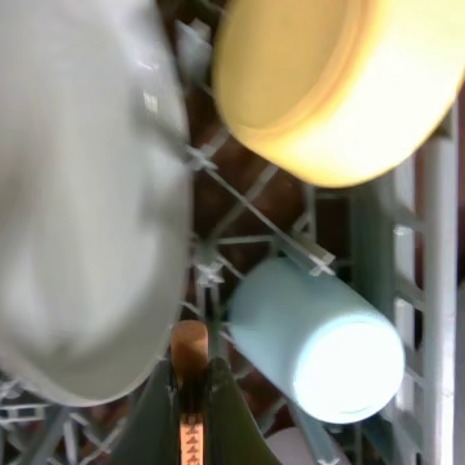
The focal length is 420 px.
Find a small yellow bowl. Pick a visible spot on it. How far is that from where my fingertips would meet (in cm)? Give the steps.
Where the fingertips would meet: at (191, 381), depth ≈ 9.5 cm
Small yellow bowl: at (340, 75), depth ≈ 15.1 cm
Forward = object depth - fingertip depth = 15.1 - 9.5 = 5.6 cm
Right of the fingertips ≈ 5.4 cm
Down from the fingertips ≈ -9.1 cm
Distance = √(forward² + right² + down²) = √(5.6² + 5.4² + (-9.1)²) = 12.0 cm
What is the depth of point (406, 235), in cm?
21.3
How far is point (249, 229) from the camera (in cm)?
27.7
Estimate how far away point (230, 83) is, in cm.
19.6
